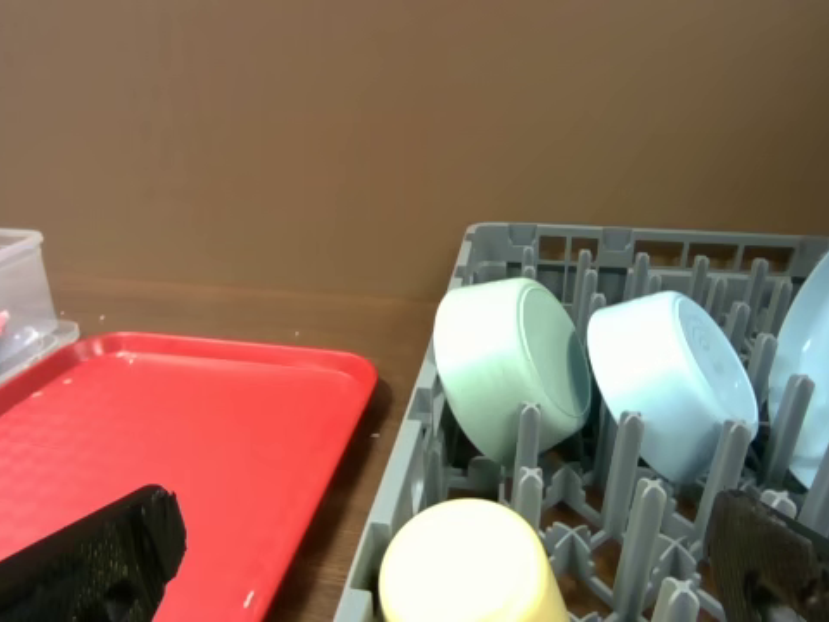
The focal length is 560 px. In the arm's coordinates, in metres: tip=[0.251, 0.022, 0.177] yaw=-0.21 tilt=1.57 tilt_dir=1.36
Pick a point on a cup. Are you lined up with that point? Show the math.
Cup: pixel (465, 572)
Where the gripper would land, going straight down: below the image
Error right in the image ≈ 0.009 m
Error up in the image ≈ 0.060 m
Image right, in the arm's axes = (cos(yaw), sin(yaw)) = (cos(-0.21), sin(-0.21)) = (0.978, -0.208)
Image up, in the arm's axes = (-sin(yaw), cos(yaw)) = (0.208, 0.978)
Move = error right * image right + error up * image up = 0.009 * (0.978, -0.208) + 0.060 * (0.208, 0.978) = (0.021, 0.057) m
Goal = tip + move = (0.251, 0.022) + (0.021, 0.057) = (0.272, 0.079) m
Length of the move = sqrt(0.021^2 + 0.057^2) = 0.061 m
Lined up (within 0.02 m)? 0.061 >= 0.02, so no
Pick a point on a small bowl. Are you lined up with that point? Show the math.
Small bowl: pixel (667, 365)
Where the gripper would land, going straight down: below the image
Error right in the image ≈ 0.121 m
Error up in the image ≈ 0.190 m
Image right, in the arm's axes = (cos(yaw), sin(yaw)) = (cos(-0.21), sin(-0.21)) = (0.978, -0.208)
Image up, in the arm's axes = (-sin(yaw), cos(yaw)) = (0.208, 0.978)
Move = error right * image right + error up * image up = 0.121 * (0.978, -0.208) + 0.190 * (0.208, 0.978) = (0.158, 0.161) m
Goal = tip + move = (0.251, 0.022) + (0.158, 0.161) = (0.409, 0.183) m
Length of the move = sqrt(0.158^2 + 0.161^2) = 0.226 m
Lined up (within 0.02 m)? 0.226 >= 0.02, so no
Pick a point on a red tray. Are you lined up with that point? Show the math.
Red tray: pixel (208, 417)
Where the gripper would land, going straight down: below the image
Error right in the image ≈ -0.183 m
Error up in the image ≈ 0.291 m
Image right, in the arm's axes = (cos(yaw), sin(yaw)) = (cos(-0.21), sin(-0.21)) = (0.978, -0.208)
Image up, in the arm's axes = (-sin(yaw), cos(yaw)) = (0.208, 0.978)
Move = error right * image right + error up * image up = -0.183 * (0.978, -0.208) + 0.291 * (0.208, 0.978) = (-0.118, 0.323) m
Goal = tip + move = (0.251, 0.022) + (-0.118, 0.323) = (0.133, 0.345) m
Length of the move = sqrt((-0.118)^2 + 0.323^2) = 0.344 m
Lined up (within 0.02 m)? 0.344 >= 0.02, so no
